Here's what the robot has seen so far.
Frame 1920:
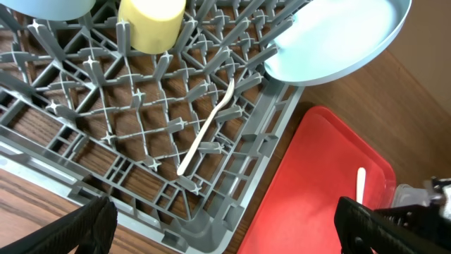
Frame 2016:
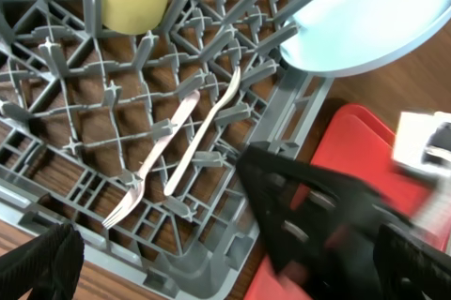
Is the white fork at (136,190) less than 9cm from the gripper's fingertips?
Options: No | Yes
No
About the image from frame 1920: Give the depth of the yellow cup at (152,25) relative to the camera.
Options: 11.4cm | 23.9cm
23.9cm
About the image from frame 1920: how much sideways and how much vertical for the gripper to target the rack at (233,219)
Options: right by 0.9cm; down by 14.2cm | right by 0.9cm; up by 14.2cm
right by 0.9cm; down by 14.2cm
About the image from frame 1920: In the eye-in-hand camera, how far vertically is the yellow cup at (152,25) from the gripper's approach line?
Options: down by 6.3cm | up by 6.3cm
up by 6.3cm
